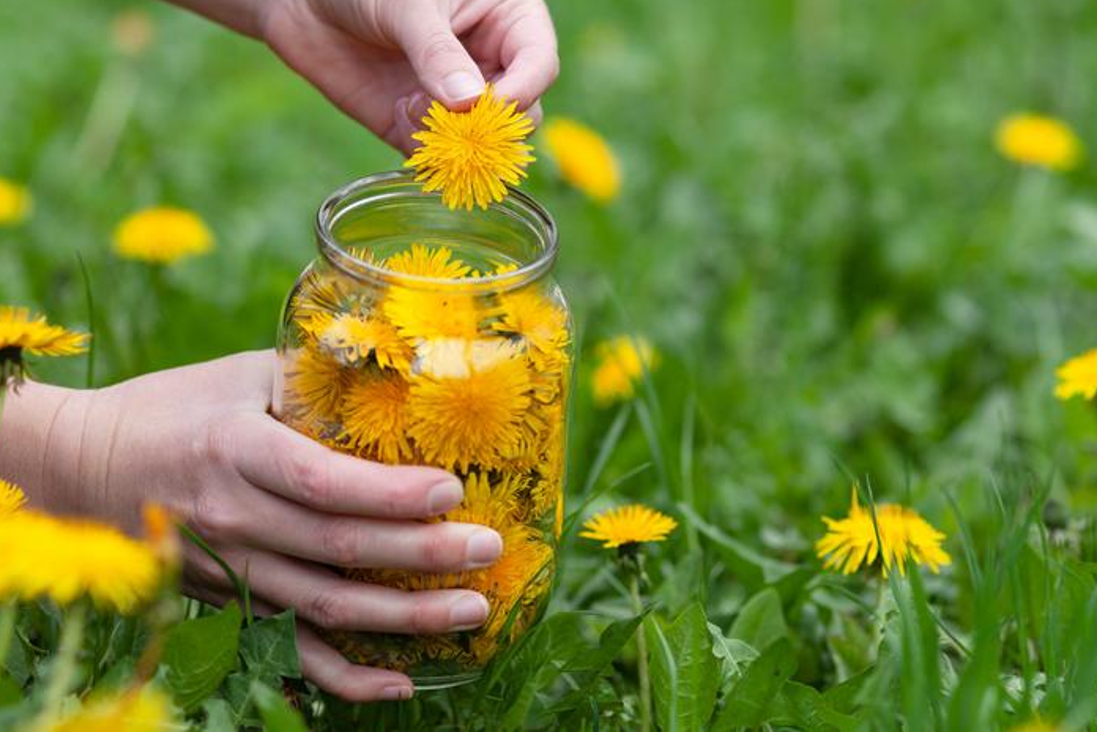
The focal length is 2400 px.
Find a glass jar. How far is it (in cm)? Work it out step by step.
Location: (438, 385)
Opposite edges: (401, 172), (486, 660)
Size in pixels = sqrt((486 - 401)**2 + (660 - 172)**2) = 495 px
Actual size ~ 15.6 cm
Distance from the camera = focal length * actual size / size in pixels = 2400 * 15.6 / 495 = 75.6 cm
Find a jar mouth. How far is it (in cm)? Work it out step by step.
Location: (432, 229)
Opposite edges: (319, 220), (558, 248)
Size in pixels = sqrt((558 - 319)**2 + (248 - 220)**2) = 241 px
Actual size ~ 8.2 cm
Distance from the camera = focal length * actual size / size in pixels = 2400 * 8.2 / 241 = 81.7 cm
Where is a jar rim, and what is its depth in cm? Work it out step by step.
Location: (481, 283)
Opposite edges: (314, 229), (557, 248)
Size in pixels = sqrt((557 - 314)**2 + (248 - 229)**2) = 244 px
Actual size ~ 7.9 cm
Distance from the camera = focal length * actual size / size in pixels = 2400 * 7.9 / 244 = 77.7 cm
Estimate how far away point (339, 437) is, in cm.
75.6
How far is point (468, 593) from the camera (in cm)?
75.4
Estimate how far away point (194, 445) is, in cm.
77.7
